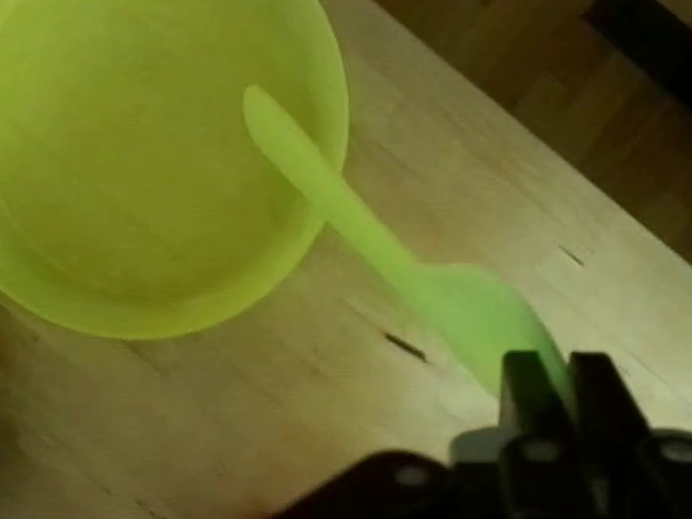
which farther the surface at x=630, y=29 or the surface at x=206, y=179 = the surface at x=630, y=29
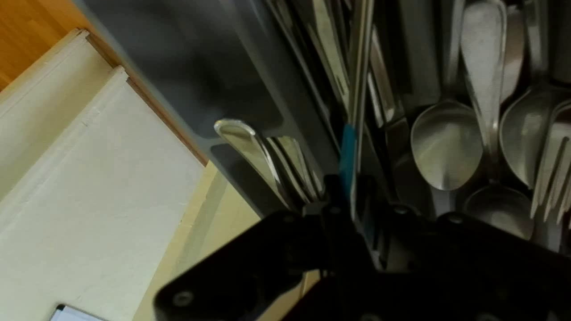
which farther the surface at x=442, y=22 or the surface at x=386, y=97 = the surface at x=386, y=97
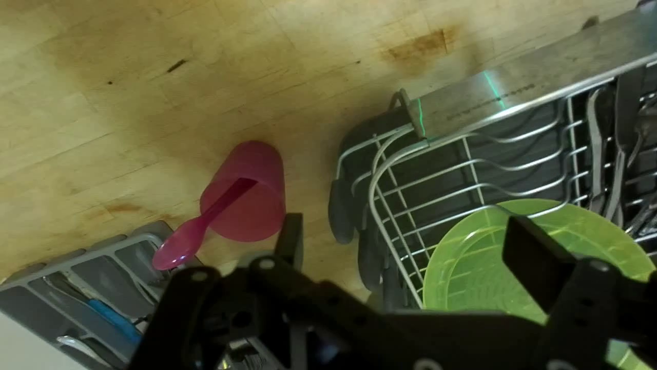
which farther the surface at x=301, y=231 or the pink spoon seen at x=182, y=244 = the pink spoon seen at x=182, y=244
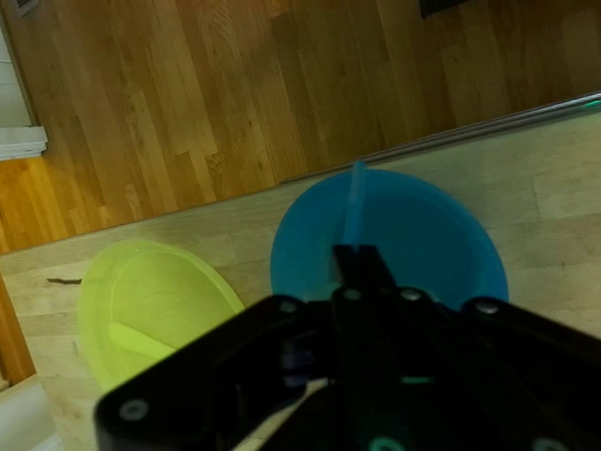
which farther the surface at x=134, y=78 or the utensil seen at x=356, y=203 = the surface at x=134, y=78
